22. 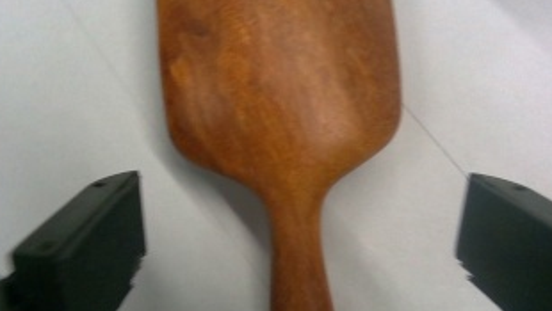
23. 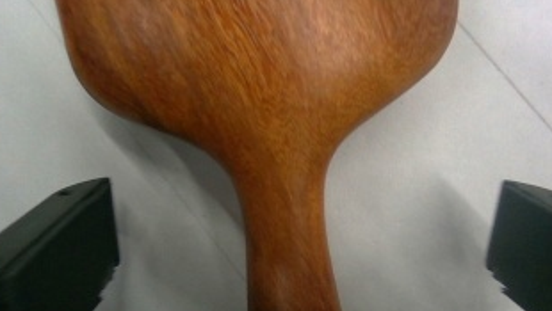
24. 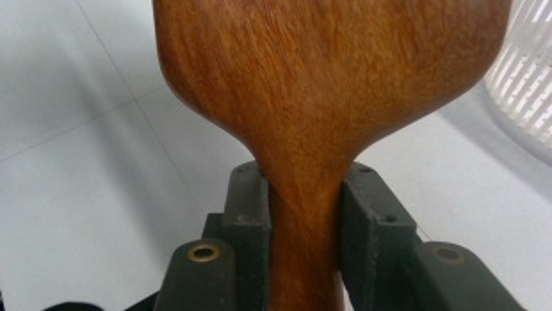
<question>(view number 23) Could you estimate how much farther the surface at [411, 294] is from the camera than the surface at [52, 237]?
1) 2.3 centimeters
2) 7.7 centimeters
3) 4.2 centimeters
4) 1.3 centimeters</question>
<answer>3)</answer>
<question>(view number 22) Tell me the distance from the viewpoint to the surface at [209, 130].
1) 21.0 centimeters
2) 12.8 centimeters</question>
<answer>2)</answer>
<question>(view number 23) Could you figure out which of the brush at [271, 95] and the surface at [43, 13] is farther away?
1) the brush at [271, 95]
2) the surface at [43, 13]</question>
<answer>2)</answer>
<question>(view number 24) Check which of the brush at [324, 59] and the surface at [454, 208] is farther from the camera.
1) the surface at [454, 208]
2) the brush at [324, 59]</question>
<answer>1)</answer>
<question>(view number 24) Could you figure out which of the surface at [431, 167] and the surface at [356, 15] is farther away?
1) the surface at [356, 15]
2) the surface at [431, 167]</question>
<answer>2)</answer>
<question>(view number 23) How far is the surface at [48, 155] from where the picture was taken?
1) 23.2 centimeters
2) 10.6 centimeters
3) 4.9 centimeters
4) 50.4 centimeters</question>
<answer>2)</answer>
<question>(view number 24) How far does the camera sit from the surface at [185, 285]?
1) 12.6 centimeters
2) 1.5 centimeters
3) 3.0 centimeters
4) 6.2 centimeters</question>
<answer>4)</answer>
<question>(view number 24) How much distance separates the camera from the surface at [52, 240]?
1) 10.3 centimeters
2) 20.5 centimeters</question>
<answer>2)</answer>
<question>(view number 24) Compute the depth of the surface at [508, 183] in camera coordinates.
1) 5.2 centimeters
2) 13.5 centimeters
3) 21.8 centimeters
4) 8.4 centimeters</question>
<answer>3)</answer>
